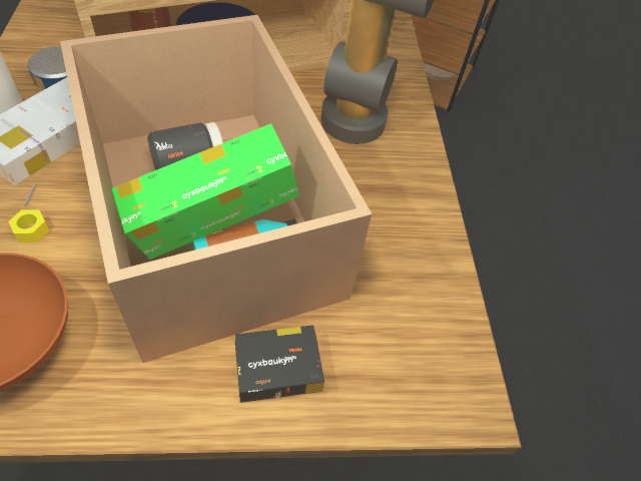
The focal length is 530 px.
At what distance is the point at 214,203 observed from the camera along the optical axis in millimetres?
604

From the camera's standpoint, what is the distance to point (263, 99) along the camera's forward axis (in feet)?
2.582

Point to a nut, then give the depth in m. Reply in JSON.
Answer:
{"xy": [26, 220], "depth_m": 0.700}

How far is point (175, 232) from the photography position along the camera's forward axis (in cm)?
62.1

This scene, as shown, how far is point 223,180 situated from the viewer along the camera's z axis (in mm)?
599

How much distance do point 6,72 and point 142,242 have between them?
15.37 inches

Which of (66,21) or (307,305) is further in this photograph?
(66,21)

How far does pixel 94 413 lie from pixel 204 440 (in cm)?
12.2

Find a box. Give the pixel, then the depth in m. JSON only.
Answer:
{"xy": [277, 363], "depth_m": 0.589}

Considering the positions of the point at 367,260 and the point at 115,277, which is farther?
the point at 367,260

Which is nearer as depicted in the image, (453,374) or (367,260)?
(453,374)

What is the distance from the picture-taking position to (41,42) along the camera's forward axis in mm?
943

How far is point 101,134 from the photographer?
2.593 feet

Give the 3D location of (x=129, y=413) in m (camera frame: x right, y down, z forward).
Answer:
(-0.205, 0.185, 0.572)

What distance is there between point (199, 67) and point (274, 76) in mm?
132

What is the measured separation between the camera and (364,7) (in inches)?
27.62

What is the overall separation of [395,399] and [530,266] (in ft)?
3.505

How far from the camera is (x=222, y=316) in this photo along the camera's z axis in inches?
23.33

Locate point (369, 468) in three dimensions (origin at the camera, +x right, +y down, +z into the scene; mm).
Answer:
(106, 497, 1163)
